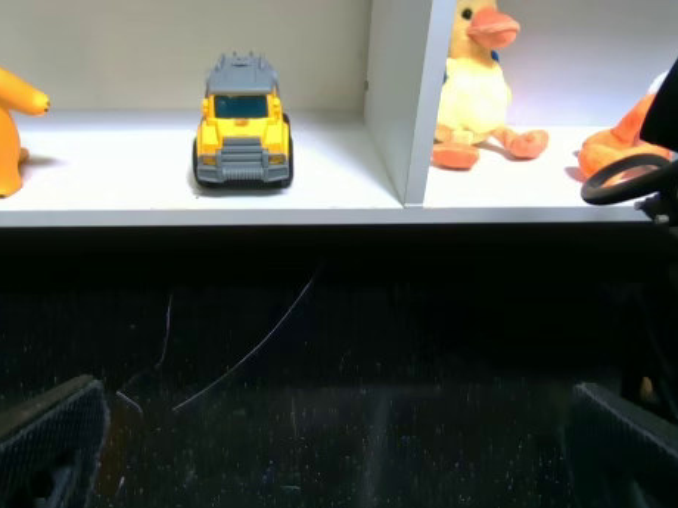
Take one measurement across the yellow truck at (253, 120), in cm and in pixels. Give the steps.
Physical size ≈ 5.1 cm
Edges: (202, 120), (288, 120)
Size in the image = 288 − 202 = 86 px
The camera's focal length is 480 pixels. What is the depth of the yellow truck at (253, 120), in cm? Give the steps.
Depth = focal length × physical size ÷ size in the image = 480 × 5.1 ÷ 86 = 28.5 cm
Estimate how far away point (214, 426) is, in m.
0.274
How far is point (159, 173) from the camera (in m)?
0.326
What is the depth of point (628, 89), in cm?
40.7
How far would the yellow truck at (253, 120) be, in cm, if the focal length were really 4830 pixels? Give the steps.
Depth = focal length × physical size ÷ size in the image = 4830 × 5.1 ÷ 86 = 286.4 cm
